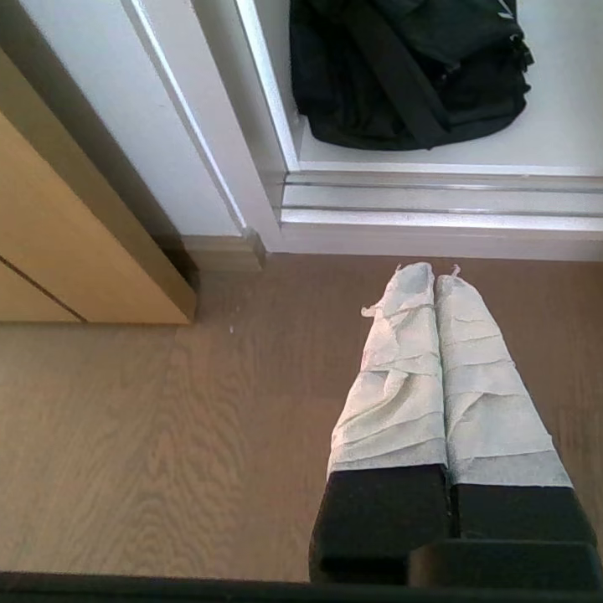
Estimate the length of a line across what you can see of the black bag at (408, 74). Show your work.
Real size: about 33.6 cm
Opposite edges: (292, 74), (523, 74)
Size in pixels = 523 - 292 = 231 px
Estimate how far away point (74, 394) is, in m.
0.749
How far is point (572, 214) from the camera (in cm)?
76.3
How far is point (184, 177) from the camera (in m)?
0.639
